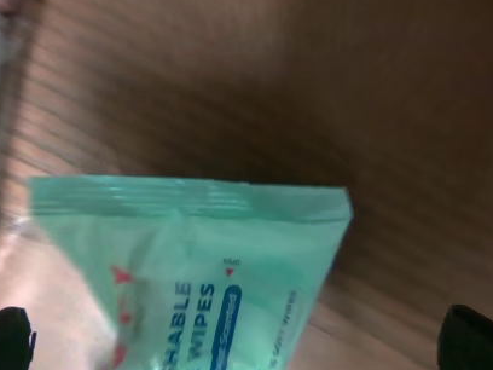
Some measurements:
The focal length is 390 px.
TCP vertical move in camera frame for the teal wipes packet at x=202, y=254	up
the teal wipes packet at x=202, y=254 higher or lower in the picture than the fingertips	higher
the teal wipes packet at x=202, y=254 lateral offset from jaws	0.1 in to the left
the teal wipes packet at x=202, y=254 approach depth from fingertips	0.3 in
